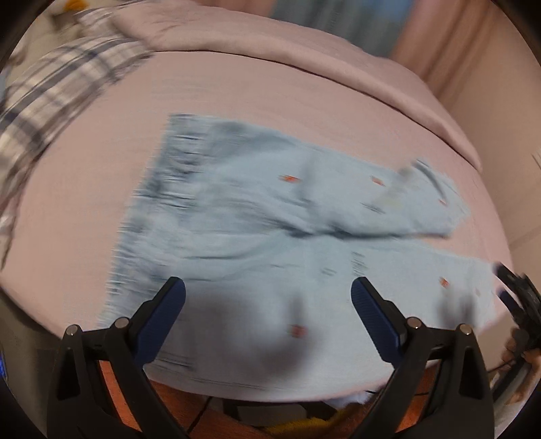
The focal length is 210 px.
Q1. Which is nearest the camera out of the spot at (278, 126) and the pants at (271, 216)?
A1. Depth-wise, of the spot at (278, 126) and the pants at (271, 216), the nearer is the pants at (271, 216).

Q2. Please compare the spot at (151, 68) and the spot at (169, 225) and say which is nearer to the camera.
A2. Looking at the spot at (151, 68) and the spot at (169, 225), the camera sits closer to the spot at (169, 225).

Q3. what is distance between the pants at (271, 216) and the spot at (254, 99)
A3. The real-world distance between the pants at (271, 216) and the spot at (254, 99) is approximately 253 mm.

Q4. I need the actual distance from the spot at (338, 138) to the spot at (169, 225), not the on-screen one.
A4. The estimated distance from the spot at (169, 225) to the spot at (338, 138) is 285 mm.

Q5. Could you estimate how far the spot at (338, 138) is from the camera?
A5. The range from the camera to the spot at (338, 138) is 315 mm.

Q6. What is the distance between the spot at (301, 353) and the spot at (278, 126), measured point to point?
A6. The spot at (278, 126) lies at a distance from the spot at (301, 353) of about 294 mm.

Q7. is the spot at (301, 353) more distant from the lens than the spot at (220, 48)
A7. no

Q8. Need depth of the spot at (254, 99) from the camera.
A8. Relative to the camera, the spot at (254, 99) sits at a depth of 326 mm.

